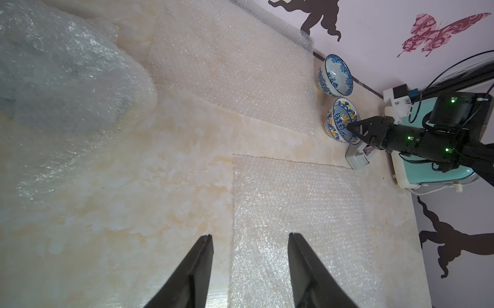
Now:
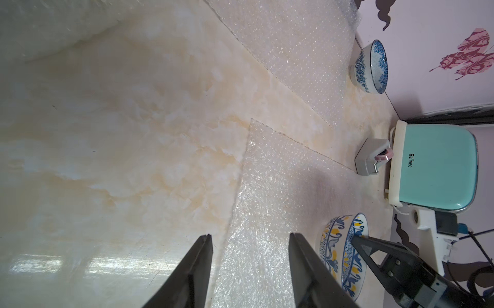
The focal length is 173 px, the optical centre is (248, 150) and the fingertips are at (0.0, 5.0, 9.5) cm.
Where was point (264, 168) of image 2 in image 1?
[251, 189]
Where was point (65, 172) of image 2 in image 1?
[114, 226]
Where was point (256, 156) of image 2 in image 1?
[242, 182]
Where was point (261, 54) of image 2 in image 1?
[230, 105]
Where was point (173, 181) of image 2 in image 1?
[182, 216]
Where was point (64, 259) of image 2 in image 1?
[121, 284]
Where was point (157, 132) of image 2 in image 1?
[165, 185]
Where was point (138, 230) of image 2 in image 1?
[164, 256]
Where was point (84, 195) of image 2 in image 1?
[127, 239]
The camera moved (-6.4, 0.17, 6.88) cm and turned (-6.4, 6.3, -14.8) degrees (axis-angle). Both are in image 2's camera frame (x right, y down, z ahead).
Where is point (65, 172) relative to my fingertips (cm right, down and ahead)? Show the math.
Match in image 1: (114, 226)
Lens distortion: small
With the camera's turn undone = (114, 226) rotated by (6.4, -6.3, 14.8) degrees = (72, 170)
Disparity in x = 72 - 65 = 7 px, too small to triangulate
Depth ~ 13.7 cm
Right of the camera = (x - centre x) * depth / focal length = (65 - 248) * 13.7 / 173 = -14.5 cm
Down from the camera = (y - centre y) * depth / focal length = (172 - 150) * 13.7 / 173 = 1.7 cm
From the fingertips = (right, down, depth) - fingertips = (-14.5, 1.7, 13.7) - (0.0, 5.0, 9.5) = (-14.5, -3.3, 4.2) cm
Between the fingers? no
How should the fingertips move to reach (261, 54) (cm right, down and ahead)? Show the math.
Match in image 1: (230, 105)
Lens distortion: small
With the camera's turn undone = (230, 105) rotated by (6.4, -6.3, 14.8) degrees = (225, 77)
Disparity in x = 225 - 261 = -36 px
Pixels from centre = 225 - 248 = -23 px
Depth = (focal length * move right - pixels from centre * move ahead) / disparity = (173 * (-6.4) - (-23) * 6.88) / (-36) = (-1107.2 - (-158.24)) / (-36) = -948.96 / (-36) = 26.4 cm
Right of the camera ~ 2.0 cm
Down from the camera ~ -13.7 cm
From the fingertips = (right, down, depth) - fingertips = (2.0, -13.7, 26.4) - (0.0, 5.0, 9.5) = (2.0, -18.7, 16.9) cm
Between the fingers? no
